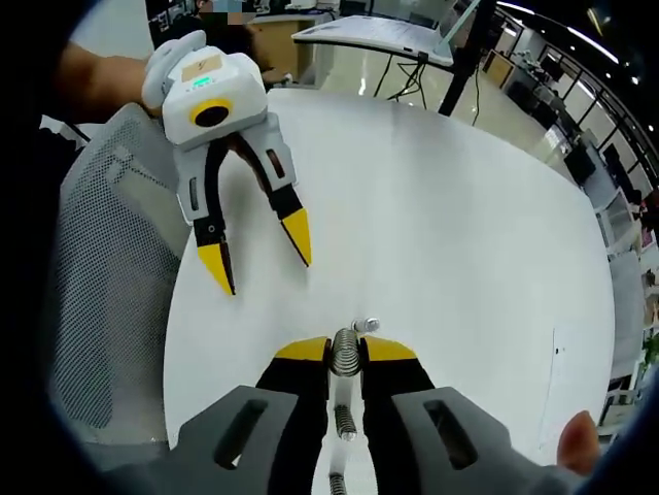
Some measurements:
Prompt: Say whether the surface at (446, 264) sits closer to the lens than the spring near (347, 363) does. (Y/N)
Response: N

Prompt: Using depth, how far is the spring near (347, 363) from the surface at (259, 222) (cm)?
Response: Estimated: 19.3cm.

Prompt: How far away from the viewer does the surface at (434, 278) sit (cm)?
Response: That's 23.2cm.

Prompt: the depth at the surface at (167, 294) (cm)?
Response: Somewhere near 21.8cm.

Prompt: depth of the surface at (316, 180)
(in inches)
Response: It's 10.7in away.

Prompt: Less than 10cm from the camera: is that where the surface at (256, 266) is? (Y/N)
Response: N

